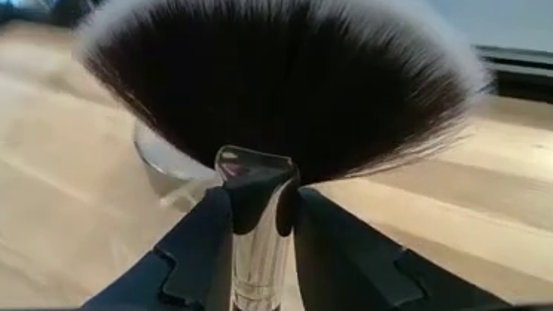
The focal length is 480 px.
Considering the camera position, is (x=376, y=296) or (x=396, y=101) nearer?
(x=376, y=296)

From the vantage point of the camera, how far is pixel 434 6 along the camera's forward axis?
2.10 m

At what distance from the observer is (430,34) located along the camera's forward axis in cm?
9.3

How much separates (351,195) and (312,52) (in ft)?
0.65

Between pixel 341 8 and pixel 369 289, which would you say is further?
pixel 341 8

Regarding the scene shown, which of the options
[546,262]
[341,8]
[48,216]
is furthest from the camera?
[48,216]

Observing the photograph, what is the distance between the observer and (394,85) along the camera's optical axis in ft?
0.31

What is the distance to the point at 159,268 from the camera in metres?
0.07

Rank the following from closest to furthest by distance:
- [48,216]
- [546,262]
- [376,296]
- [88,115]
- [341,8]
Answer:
[376,296] < [341,8] < [546,262] < [48,216] < [88,115]

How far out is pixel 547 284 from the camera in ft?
0.75

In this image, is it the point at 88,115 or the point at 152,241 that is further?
the point at 88,115

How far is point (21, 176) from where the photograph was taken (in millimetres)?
357

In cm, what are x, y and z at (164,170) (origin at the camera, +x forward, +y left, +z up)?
(30.1, 7.1, -0.9)

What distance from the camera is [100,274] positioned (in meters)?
0.28

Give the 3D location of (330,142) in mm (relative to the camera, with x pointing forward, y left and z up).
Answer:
(104, -11, 3)

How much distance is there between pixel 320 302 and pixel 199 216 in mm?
26

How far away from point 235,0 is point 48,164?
320 millimetres

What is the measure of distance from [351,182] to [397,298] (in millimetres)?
230

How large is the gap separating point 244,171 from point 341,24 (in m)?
0.04

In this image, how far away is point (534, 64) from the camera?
12.47 inches

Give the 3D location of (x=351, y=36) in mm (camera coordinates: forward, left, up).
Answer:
(93, -14, 23)

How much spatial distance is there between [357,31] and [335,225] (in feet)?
0.12

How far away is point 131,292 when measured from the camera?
60 mm
